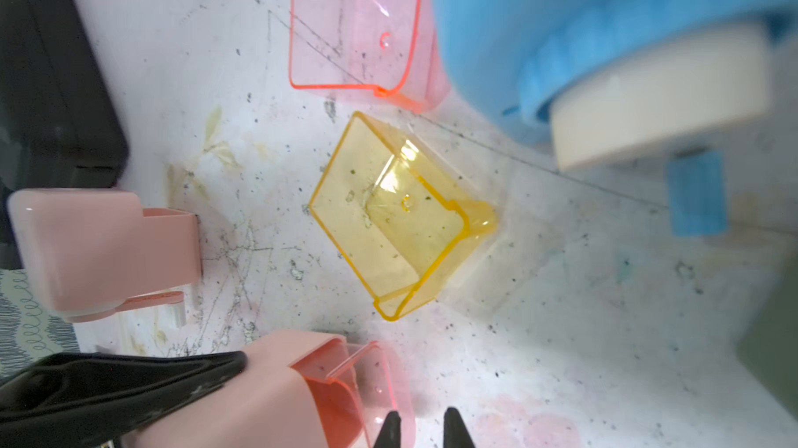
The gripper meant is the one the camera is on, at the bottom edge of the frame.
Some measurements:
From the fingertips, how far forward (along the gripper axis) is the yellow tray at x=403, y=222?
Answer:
6.7 centimetres forward.
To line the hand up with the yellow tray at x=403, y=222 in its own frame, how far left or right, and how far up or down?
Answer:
0.8 centimetres left / 4.0 centimetres up.
